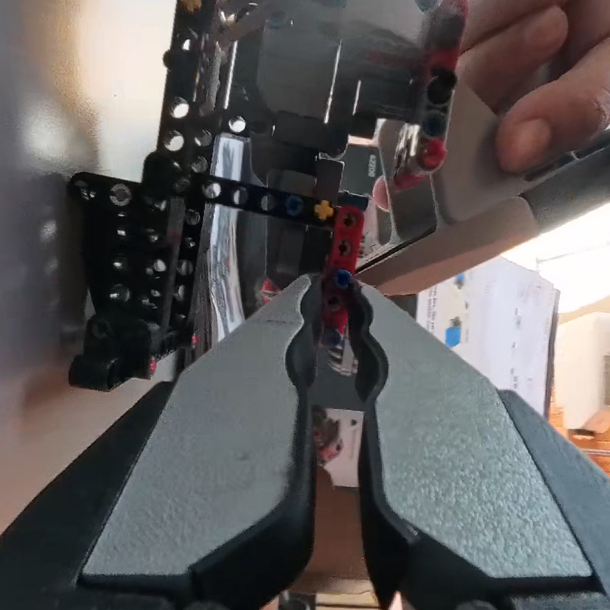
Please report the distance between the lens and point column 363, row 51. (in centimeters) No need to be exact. 13 cm.
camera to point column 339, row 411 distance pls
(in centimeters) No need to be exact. 37 cm.
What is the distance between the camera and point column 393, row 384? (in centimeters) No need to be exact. 9 cm.
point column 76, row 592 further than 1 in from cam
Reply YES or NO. YES.
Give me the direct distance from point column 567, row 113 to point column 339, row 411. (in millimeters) 255 mm.
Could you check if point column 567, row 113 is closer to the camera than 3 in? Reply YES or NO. NO.
